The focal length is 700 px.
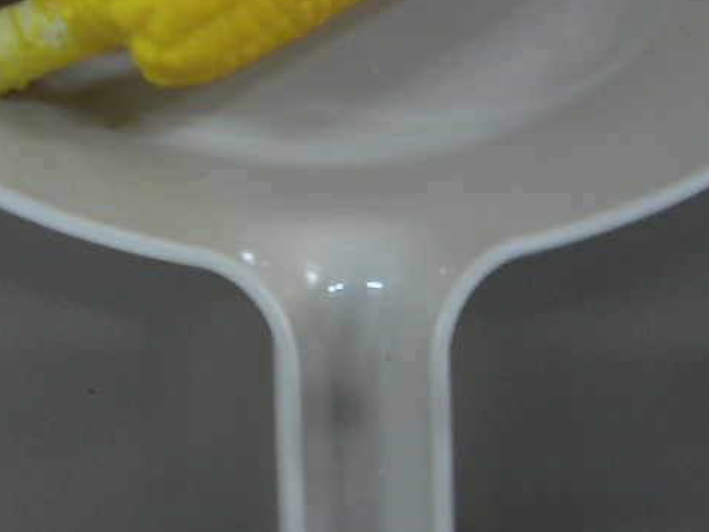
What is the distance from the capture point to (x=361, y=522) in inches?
5.69

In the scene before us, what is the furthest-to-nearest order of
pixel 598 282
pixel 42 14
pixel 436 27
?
1. pixel 598 282
2. pixel 436 27
3. pixel 42 14

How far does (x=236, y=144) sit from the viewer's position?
17.2 cm

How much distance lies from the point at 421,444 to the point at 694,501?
12.9 centimetres

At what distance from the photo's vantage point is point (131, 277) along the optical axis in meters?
0.18

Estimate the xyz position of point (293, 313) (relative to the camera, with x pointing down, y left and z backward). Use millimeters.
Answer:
(9, 12, -138)

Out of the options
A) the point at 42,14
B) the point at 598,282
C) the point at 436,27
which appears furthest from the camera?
the point at 598,282

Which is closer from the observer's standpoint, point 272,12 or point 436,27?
point 272,12

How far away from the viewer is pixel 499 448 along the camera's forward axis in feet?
0.69

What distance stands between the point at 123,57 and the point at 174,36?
0.04m

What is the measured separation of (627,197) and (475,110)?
62 mm

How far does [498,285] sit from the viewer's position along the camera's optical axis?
7.76 inches

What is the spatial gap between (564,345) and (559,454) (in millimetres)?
35

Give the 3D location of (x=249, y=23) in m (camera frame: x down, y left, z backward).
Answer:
(-0.048, 0.021, -0.135)

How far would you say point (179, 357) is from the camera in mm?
189

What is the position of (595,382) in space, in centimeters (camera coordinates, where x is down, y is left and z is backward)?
(3.4, -7.0, -20.9)

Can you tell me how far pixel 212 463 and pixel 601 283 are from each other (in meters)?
0.12

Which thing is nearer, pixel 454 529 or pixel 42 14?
pixel 42 14

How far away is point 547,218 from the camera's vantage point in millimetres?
133

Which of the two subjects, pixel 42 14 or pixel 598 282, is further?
pixel 598 282

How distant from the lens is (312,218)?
0.500 feet

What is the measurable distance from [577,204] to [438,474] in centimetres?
6.0

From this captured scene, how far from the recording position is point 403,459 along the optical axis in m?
0.14
